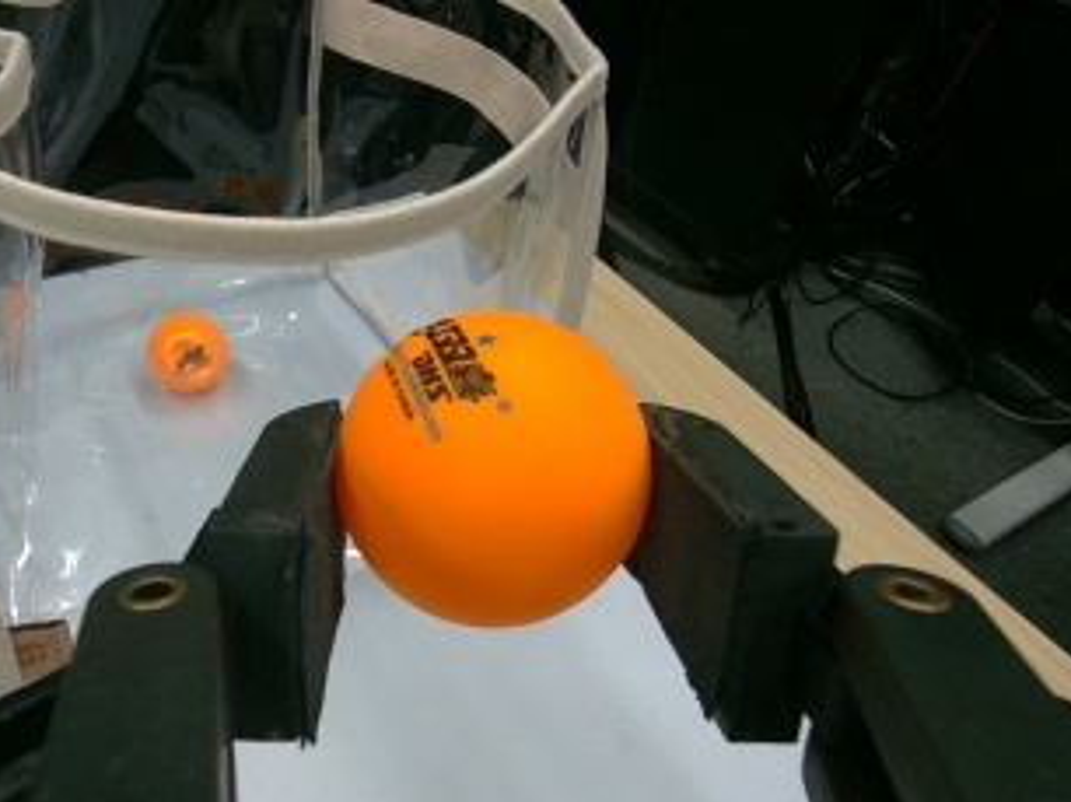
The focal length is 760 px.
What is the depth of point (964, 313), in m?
1.52
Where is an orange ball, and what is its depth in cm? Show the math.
Pixel: (187, 344)
Edge pixels: (148, 351), (225, 351)
Size in the image = 225 - 148 = 77 px
Real size ≈ 3.8 cm
Depth = focal length · real size / size in the image = 760 · 3.8 / 77 = 37.5 cm
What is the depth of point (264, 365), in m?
0.42
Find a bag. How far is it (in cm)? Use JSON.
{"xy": [299, 166], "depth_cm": 42.6}
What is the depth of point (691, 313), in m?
1.58
